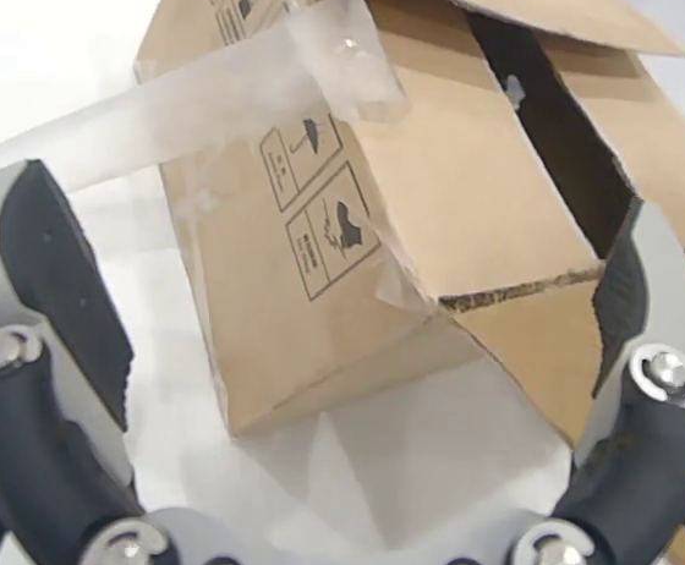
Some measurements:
How much farther point (379,129) is than point (50,230) from the camera: 4.0 in.
The depth of point (169,215) is 12.9 in.
Measured point to point, point (158,229) and point (379,129) are 6.6 in apart.
Point (78,546) sits 2.7 in from the camera.
In camera coordinates, point (158,229) has a depth of 12.7 in.
